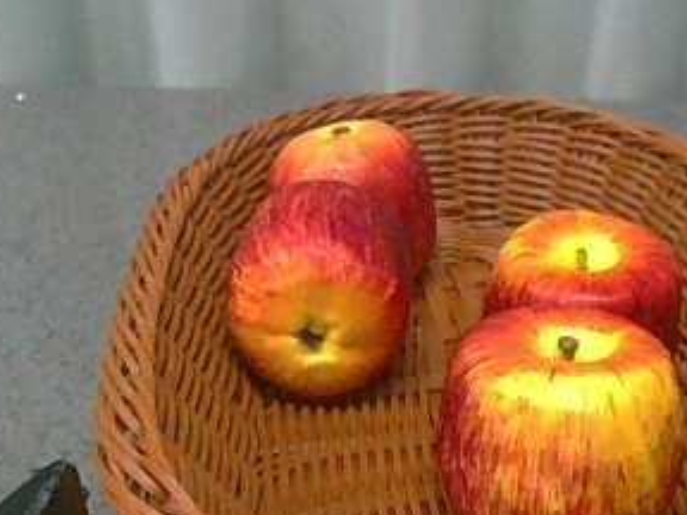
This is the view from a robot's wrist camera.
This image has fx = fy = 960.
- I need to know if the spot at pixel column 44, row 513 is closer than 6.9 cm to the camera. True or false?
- False.
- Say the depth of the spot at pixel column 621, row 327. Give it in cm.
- The camera is 27.3 cm from the spot at pixel column 621, row 327.
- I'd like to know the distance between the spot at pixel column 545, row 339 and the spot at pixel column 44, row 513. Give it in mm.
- I'd say 198 mm.
